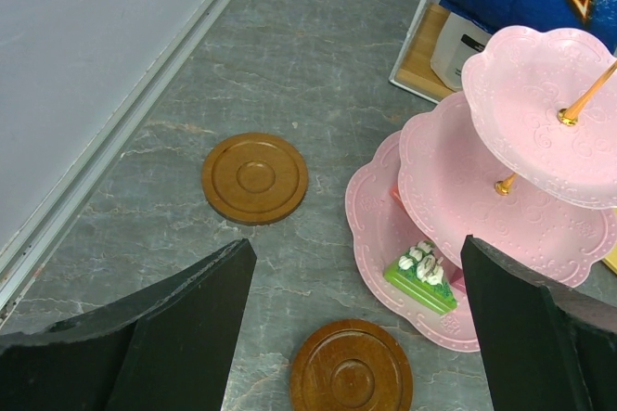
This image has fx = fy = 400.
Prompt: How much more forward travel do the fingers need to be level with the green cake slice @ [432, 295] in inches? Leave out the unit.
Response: 3.6

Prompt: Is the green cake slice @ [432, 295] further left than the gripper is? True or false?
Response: false

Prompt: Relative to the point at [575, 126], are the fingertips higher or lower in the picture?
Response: lower

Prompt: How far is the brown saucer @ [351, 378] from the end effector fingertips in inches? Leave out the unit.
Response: 9.7

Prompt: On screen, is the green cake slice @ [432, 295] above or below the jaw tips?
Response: below

